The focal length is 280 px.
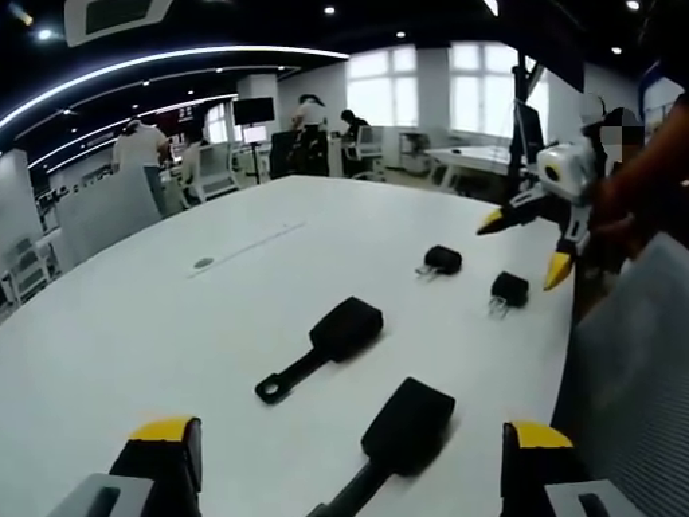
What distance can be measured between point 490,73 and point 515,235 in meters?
3.993

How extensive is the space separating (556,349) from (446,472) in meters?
0.203

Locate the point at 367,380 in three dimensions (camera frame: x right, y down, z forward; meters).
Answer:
(0.022, 0.117, 0.255)

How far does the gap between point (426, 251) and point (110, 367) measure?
0.539 m

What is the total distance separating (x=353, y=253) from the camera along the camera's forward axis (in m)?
0.502

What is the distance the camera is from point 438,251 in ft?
1.412

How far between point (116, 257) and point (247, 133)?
353.2cm

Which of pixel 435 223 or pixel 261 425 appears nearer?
pixel 261 425

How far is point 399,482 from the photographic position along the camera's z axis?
0.524ft

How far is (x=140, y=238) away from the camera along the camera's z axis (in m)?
0.768

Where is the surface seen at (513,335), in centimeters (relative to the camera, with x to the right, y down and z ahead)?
(20.1, 8.6, 28.5)

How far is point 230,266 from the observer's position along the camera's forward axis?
499mm

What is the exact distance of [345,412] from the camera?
22.3cm

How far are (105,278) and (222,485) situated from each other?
0.638 metres

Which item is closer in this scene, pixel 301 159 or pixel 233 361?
pixel 233 361

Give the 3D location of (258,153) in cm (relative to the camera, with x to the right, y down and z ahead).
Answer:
(-123.2, -153.6, 378.9)

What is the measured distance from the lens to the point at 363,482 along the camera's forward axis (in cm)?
16.0

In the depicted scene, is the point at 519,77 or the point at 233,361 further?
the point at 519,77

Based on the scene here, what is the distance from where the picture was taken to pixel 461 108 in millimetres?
3544

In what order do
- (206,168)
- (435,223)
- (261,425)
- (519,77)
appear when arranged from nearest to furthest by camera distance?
1. (261,425)
2. (435,223)
3. (519,77)
4. (206,168)

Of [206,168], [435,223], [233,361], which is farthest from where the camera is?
[206,168]

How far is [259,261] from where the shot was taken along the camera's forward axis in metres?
0.506

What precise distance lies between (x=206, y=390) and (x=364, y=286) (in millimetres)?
252
